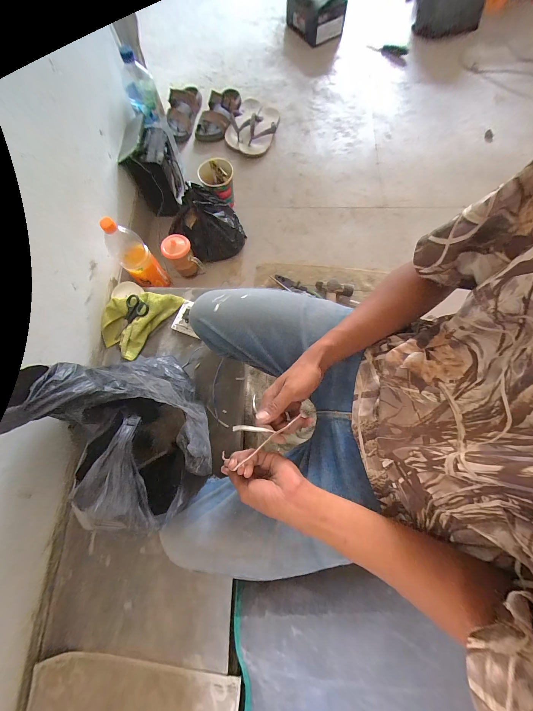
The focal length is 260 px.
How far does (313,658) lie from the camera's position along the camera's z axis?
429 mm

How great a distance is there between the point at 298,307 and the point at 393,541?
0.359 metres

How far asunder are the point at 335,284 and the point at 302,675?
83.7 centimetres

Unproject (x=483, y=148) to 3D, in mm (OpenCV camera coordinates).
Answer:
(764, -727, 904)

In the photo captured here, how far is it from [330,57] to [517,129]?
86.3cm

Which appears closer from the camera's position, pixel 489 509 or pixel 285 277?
pixel 489 509

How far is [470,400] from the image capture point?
29.5 cm

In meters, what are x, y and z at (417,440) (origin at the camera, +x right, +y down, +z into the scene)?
(0.182, 0.102, 0.310)

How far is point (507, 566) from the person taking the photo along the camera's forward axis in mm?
306

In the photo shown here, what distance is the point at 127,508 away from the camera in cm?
28.5

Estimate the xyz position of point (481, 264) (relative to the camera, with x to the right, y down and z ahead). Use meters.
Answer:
(0.236, -0.100, 0.282)

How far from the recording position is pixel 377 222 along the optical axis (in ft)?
2.825

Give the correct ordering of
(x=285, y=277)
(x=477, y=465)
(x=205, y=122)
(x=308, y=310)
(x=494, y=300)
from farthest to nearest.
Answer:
1. (x=205, y=122)
2. (x=285, y=277)
3. (x=308, y=310)
4. (x=494, y=300)
5. (x=477, y=465)

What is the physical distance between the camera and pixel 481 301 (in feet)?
0.852

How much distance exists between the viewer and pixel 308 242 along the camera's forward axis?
0.865 meters

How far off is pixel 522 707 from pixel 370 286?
758 mm

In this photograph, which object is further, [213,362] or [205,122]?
[205,122]

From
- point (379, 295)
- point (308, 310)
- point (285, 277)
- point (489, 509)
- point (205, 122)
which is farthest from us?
point (205, 122)

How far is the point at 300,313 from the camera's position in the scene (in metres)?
0.459

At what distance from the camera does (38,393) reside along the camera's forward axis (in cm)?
28.4

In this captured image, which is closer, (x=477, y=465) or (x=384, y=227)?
(x=477, y=465)

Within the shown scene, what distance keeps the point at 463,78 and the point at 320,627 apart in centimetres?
171.3

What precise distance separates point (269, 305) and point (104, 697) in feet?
2.736
